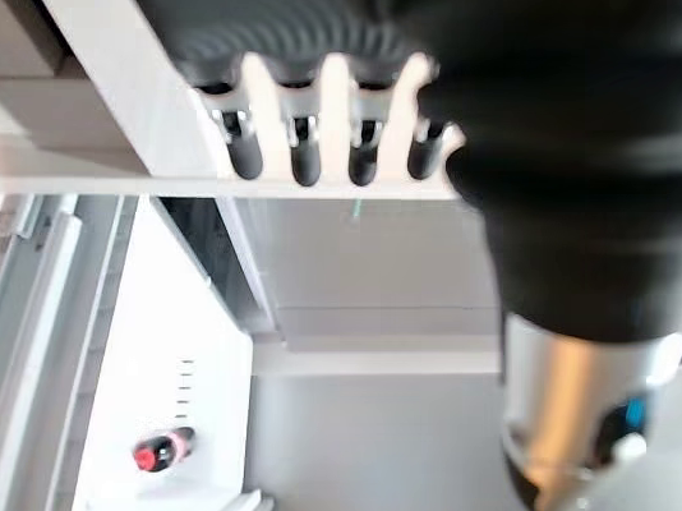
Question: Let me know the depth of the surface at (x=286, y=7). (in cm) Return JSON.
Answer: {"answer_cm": 6.9}

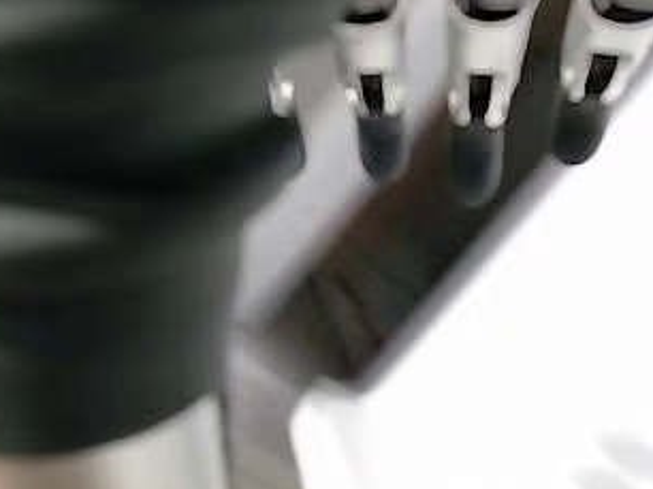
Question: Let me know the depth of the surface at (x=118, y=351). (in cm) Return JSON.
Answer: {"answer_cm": 6.3}

